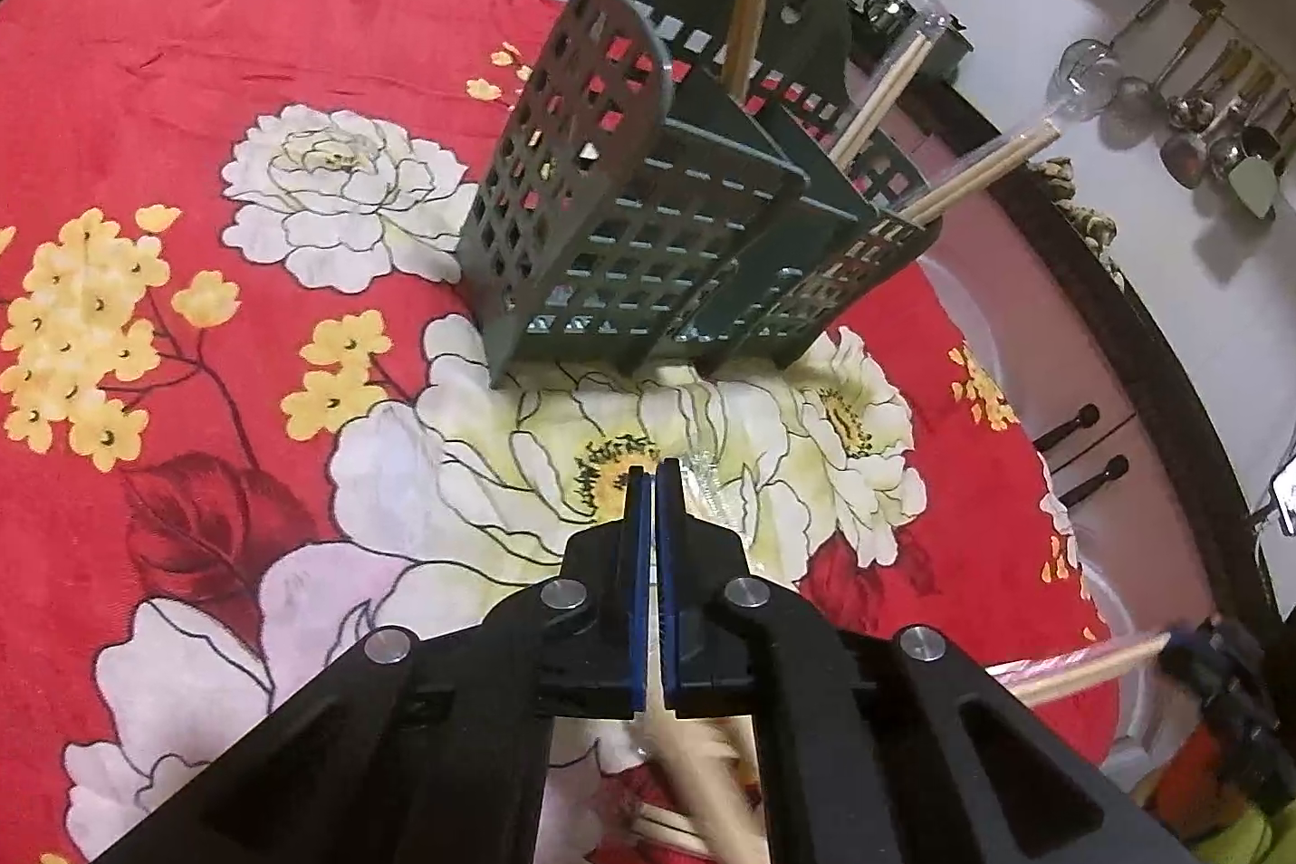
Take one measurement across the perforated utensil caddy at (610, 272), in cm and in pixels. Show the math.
Real span ≈ 11.2 cm
Endpoints: (534, 360), (749, 115)
Span in pixels = √((749 - 534)² + (360 - 115)²) = 326 px
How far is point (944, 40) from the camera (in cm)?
93.7
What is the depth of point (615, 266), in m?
0.169
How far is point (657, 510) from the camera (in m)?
0.103
